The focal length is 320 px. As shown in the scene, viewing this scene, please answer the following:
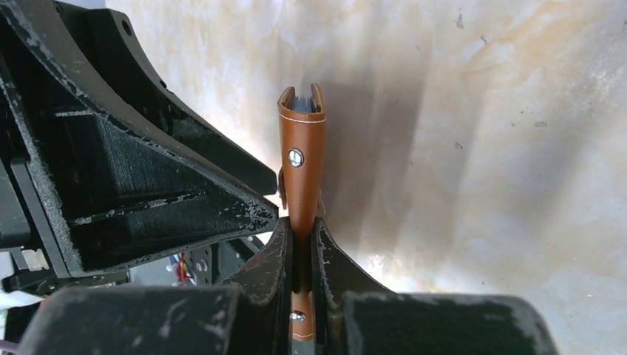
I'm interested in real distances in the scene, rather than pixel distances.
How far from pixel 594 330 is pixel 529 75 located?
89 millimetres

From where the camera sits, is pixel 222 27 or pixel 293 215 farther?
pixel 222 27

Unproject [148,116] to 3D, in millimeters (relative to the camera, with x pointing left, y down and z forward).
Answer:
(83, -32, 159)

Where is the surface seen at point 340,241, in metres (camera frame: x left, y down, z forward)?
(-0.016, 0.037, 0.192)

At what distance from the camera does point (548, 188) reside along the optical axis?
10.8 centimetres

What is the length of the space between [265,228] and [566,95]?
0.404ft

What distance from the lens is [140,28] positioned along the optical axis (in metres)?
0.369

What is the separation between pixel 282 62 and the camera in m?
0.196

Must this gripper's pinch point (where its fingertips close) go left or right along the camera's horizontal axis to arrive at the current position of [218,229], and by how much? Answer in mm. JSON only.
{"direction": "left", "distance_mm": 39}

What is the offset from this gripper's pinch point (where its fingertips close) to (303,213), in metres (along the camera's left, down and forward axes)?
(0.000, -0.008, -0.030)

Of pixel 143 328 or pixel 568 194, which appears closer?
pixel 143 328

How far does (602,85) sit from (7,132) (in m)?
0.190

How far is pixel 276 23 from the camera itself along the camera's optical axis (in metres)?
0.191

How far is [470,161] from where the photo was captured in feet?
0.410

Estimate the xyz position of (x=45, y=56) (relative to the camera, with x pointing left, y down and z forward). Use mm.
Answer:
(79, -36, 93)

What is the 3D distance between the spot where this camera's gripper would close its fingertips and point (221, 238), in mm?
38

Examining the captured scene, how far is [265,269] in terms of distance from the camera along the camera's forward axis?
3.35 inches

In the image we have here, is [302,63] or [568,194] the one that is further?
[302,63]

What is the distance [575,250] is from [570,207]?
15mm

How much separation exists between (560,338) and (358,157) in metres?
0.109

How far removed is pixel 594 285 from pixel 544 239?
1.9 cm

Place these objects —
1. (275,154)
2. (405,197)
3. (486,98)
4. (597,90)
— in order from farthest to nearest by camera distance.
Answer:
(275,154) → (405,197) → (486,98) → (597,90)

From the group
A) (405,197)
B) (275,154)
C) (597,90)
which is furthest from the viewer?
(275,154)

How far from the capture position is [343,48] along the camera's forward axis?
159 mm

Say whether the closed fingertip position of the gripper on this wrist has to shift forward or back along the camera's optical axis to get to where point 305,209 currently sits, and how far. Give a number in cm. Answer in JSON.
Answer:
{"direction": "back", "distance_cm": 3.1}

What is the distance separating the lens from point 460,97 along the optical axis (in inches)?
4.84

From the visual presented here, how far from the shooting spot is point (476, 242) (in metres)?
0.130
